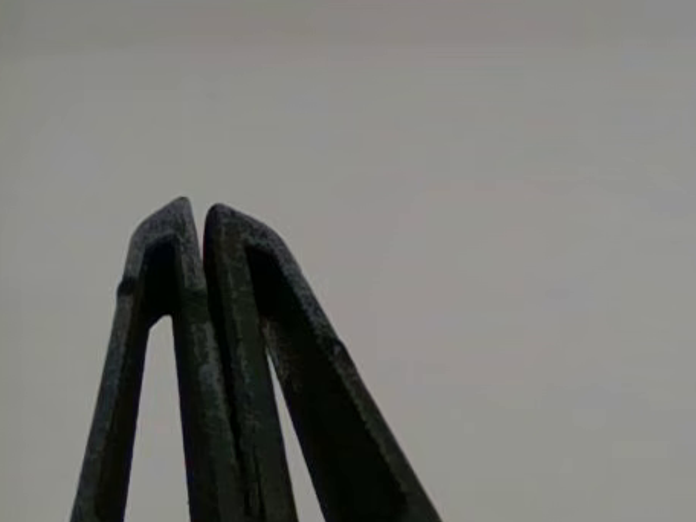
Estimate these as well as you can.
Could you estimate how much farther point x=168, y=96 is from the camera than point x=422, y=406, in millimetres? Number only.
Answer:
64
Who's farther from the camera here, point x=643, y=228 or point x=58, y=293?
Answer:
point x=643, y=228
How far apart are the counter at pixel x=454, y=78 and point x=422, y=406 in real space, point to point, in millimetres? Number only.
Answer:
146
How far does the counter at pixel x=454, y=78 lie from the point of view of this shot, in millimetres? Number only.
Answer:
389
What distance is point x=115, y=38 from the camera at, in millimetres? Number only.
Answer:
376
